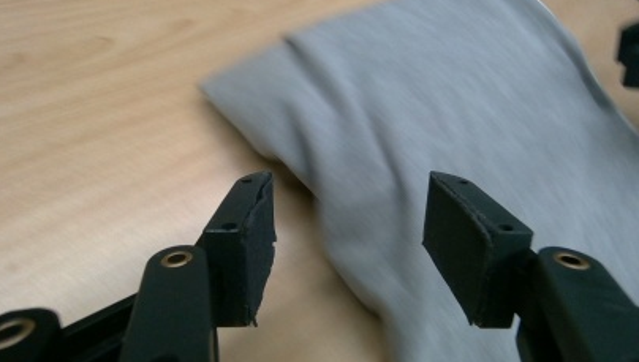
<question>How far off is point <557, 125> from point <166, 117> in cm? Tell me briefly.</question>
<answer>Roughly 23.7 cm in a straight line.</answer>
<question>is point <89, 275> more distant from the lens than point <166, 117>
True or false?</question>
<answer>false</answer>
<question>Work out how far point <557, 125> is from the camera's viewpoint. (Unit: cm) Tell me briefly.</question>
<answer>Its depth is about 22.0 cm.</answer>
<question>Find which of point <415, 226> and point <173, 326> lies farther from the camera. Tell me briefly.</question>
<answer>Point <415, 226>, by depth.</answer>
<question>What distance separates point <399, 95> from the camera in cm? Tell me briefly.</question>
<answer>Its depth is about 19.2 cm.</answer>
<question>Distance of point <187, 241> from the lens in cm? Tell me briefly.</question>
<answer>The depth is 14.8 cm.</answer>
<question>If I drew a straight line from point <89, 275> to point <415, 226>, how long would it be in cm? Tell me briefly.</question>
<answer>It comes to 13.8 cm.</answer>
